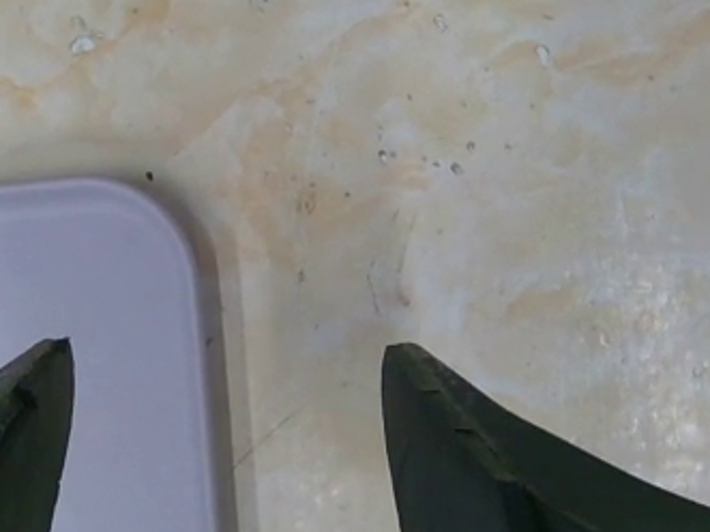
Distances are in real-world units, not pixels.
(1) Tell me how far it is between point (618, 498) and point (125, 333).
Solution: 19.3 cm
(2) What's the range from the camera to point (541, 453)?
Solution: 9.8 cm
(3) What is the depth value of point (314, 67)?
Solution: 24.8 cm
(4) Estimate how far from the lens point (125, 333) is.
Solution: 25.3 cm
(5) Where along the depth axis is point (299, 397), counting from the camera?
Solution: 24.9 cm
